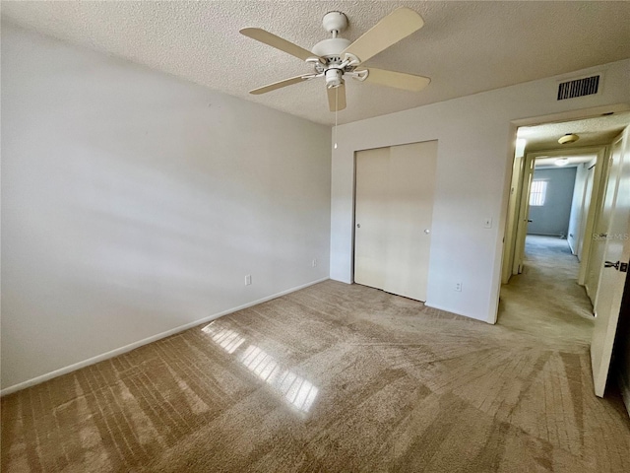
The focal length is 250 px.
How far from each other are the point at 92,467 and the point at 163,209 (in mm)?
1828

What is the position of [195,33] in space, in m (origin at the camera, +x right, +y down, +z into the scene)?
(-0.80, -1.36, 1.70)

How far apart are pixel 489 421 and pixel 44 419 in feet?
9.13

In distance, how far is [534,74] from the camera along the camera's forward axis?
224 centimetres

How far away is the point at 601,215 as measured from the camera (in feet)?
11.5

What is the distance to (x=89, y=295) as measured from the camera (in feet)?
6.75

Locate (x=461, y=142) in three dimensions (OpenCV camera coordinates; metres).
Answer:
(1.63, -1.05, 2.84)

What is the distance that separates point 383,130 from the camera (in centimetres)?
346

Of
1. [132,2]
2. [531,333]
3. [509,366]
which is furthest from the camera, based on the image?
[531,333]

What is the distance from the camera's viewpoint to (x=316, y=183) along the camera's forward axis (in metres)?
3.90

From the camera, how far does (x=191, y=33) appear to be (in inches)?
67.5

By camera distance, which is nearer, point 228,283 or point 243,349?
point 243,349

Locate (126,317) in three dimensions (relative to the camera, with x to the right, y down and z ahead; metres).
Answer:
(-1.68, 0.72, 2.26)

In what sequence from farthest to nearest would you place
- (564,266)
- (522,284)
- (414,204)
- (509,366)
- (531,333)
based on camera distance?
(564,266) > (522,284) > (414,204) > (531,333) > (509,366)

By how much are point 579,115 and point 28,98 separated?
428cm

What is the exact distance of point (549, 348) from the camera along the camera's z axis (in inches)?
92.3

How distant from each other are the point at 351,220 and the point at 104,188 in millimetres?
3021

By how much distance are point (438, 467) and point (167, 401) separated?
5.58ft

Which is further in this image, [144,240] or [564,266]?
[564,266]

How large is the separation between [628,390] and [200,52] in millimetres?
3850

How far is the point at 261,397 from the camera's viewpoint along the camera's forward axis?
178 centimetres

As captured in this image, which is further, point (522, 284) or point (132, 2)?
point (522, 284)

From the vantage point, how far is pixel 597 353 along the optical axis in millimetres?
1961
